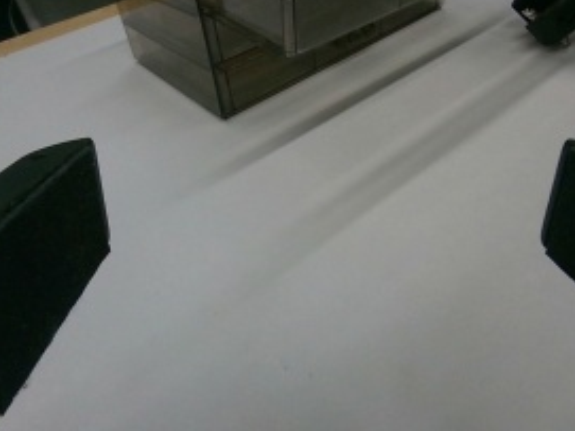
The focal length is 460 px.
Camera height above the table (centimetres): 16.5
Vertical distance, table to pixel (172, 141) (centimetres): 0.0
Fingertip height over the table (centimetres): 9.1
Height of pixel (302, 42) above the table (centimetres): 7.3
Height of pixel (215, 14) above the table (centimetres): 7.0
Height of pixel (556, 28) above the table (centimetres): 2.3
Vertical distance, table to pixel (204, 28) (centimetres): 6.4
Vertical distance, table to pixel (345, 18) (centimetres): 7.7
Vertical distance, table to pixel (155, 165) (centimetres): 0.0
